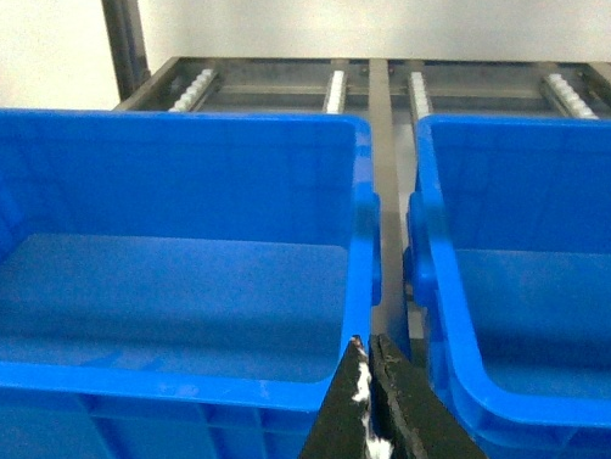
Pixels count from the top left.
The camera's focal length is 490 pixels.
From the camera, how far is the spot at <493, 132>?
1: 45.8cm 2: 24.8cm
1

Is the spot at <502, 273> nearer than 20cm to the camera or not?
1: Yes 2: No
2

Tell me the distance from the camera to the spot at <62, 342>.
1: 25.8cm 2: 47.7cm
2

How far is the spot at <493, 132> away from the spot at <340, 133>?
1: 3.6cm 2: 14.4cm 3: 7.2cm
2

